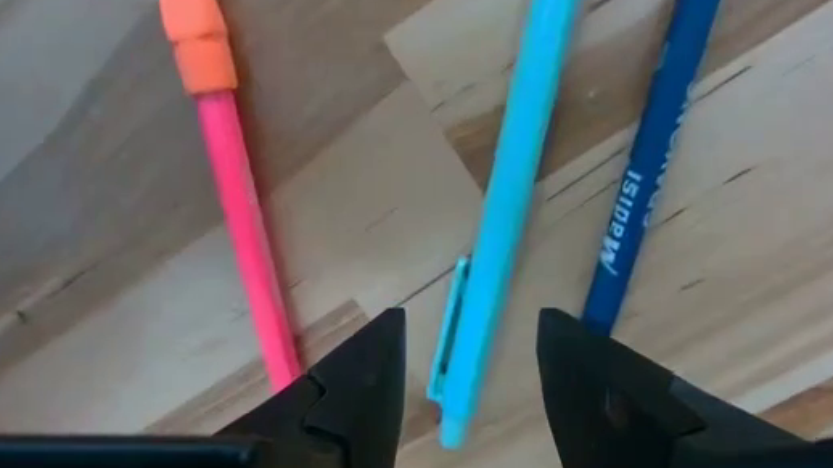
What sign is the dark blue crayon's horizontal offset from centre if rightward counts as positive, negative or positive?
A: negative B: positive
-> B
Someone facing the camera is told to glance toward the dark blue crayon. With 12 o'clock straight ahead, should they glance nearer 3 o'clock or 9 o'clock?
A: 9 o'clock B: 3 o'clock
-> A
